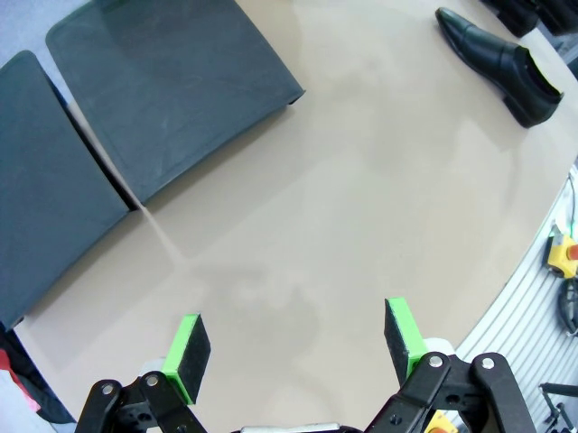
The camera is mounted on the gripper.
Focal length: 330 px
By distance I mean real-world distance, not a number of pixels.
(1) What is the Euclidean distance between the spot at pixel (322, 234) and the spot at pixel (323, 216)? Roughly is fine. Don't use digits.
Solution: Two centimetres.
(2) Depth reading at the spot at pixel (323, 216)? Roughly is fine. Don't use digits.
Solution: Thirty-nine centimetres.
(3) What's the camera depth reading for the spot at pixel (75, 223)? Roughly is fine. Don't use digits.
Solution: Twenty-eight centimetres.
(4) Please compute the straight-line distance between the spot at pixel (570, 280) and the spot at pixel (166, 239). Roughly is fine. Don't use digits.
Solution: Eighty-four centimetres.
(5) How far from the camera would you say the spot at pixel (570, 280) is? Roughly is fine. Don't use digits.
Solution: Fifty-seven centimetres.
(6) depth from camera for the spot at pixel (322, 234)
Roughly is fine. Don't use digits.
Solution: Thirty-nine centimetres.
